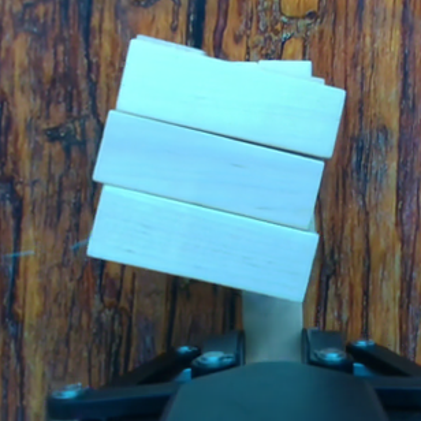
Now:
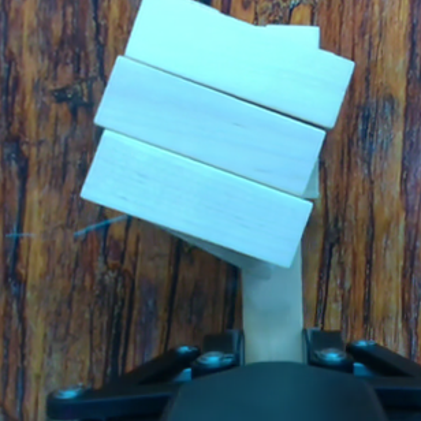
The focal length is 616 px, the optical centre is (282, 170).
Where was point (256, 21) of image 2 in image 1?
[248, 55]
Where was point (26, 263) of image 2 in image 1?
[23, 302]
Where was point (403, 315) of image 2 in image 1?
[401, 345]
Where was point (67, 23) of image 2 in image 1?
[59, 62]
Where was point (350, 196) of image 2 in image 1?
[346, 227]
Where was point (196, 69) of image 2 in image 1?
[188, 119]
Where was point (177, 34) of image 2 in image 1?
[168, 86]
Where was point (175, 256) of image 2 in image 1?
[172, 292]
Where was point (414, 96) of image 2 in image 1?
[408, 126]
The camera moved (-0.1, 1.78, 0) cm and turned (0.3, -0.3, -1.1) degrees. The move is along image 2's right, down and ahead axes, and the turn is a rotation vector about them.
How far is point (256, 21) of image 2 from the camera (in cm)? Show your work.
In image 1: (248, 55)
Lens distortion: small
With the camera's turn undone = (248, 55) rotated by (-0.3, 0.3, 1.1) degrees = (253, 58)
Shift in y = 58 − 21 = 37 px
Pixels from centre = 58 − 170 = -112 px
Depth = (focal length × move down − pixels from centre × move ahead) / shift = (616 × 1.78 − (-112) × 0) / 37 = (1096.48 − 0) / 37 = 1096.48 / 37 = 29.6 cm
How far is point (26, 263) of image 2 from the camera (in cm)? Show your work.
In image 1: (23, 302)
Lens distortion: small
With the camera's turn undone = (23, 302) rotated by (-0.3, 0.3, 1.1) degrees = (24, 300)
Shift in y = 300 − 263 = 37 px
Pixels from centre = 300 − 170 = 130 px
Depth = (focal length × move down − pixels from centre × move ahead) / shift = (616 × 1.78 − 130 × 0) / 37 = (1096.48 − 0) / 37 = 1096.48 / 37 = 29.6 cm
